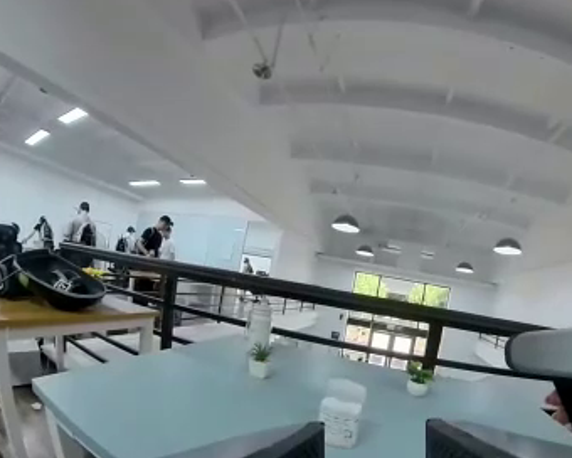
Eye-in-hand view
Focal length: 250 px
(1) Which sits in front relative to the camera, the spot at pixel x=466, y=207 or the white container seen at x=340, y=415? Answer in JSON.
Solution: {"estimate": "white container seen at x=340, y=415"}
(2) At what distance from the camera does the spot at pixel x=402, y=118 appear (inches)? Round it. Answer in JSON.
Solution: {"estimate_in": 146}
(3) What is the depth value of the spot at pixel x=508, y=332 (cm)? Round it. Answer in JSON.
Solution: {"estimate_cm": 71}
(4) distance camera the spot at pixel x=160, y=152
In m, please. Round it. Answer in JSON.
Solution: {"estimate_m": 3.10}
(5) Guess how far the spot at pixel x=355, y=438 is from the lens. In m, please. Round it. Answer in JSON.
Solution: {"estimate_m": 0.32}
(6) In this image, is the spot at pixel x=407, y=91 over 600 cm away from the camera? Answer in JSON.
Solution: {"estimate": false}
